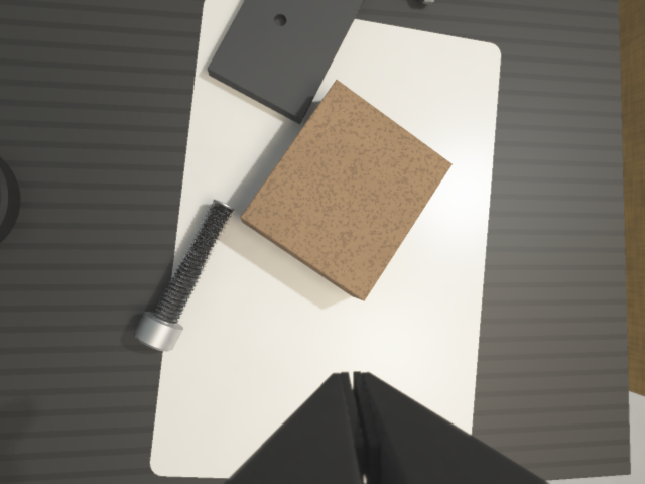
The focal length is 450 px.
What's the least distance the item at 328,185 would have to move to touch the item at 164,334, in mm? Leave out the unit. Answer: 7
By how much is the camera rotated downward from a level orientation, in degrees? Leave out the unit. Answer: 81
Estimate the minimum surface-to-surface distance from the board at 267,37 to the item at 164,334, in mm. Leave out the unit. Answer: 89
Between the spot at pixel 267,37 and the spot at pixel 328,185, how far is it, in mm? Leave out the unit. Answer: 134
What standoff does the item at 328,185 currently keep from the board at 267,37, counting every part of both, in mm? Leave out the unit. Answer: 7
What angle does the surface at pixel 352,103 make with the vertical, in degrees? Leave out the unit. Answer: 90
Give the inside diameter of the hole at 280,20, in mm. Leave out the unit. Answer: 10
